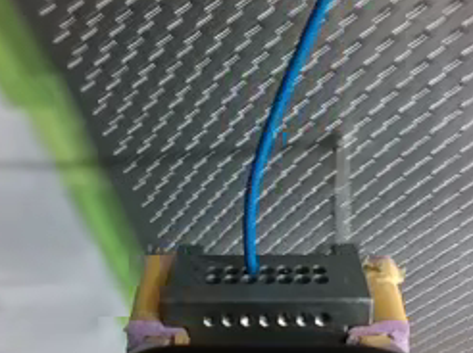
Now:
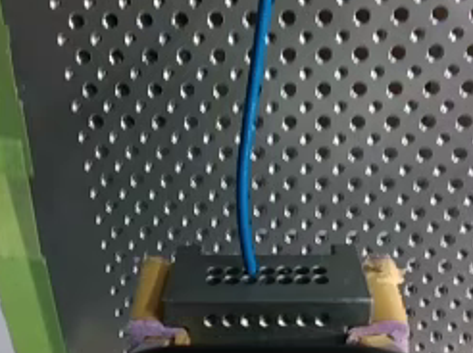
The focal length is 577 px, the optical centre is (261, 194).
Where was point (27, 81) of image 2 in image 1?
[144, 250]
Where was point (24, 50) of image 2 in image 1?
[139, 237]
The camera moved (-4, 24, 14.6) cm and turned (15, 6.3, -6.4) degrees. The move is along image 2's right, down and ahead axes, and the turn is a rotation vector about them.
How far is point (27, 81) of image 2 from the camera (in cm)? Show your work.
Match in image 1: (144, 250)
Lens distortion: small
Without the rotation = (144, 250) rotated by (-15, -6.3, 6.4) degrees = (52, 395)
Parallax in y = 395 - 81 = 314 px
Pixels from centre = 395 - 194 = 201 px
Depth = (focal length · move down - pixels from centre · move ahead) / parallax = (577 · 24 - 201 · 14.6) / 314 = (13848 - 2934.6) / 314 = 10913.4 / 314 = 34.8 cm
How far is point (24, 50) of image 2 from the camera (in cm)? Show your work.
Match in image 1: (139, 237)
Lens distortion: small
Without the rotation = (139, 237) rotated by (-15, -6.3, 6.4) degrees = (49, 380)
Parallax in y = 380 - 50 = 330 px
Pixels from centre = 380 - 194 = 186 px
Depth = (focal length · move down - pixels from centre · move ahead) / parallax = (577 · 24 - 186 · 14.6) / 330 = (13848 - 2715.6) / 330 = 11132.4 / 330 = 33.7 cm
